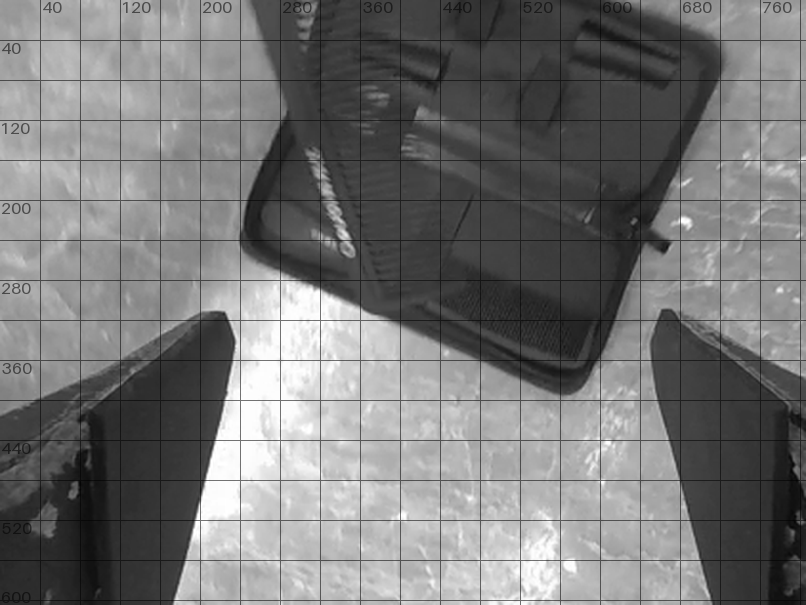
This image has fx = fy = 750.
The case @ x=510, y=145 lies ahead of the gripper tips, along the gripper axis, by 23.0 cm.
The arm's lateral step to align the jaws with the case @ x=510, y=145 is 3.8 cm to the right.
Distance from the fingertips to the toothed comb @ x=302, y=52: 7.1 cm.
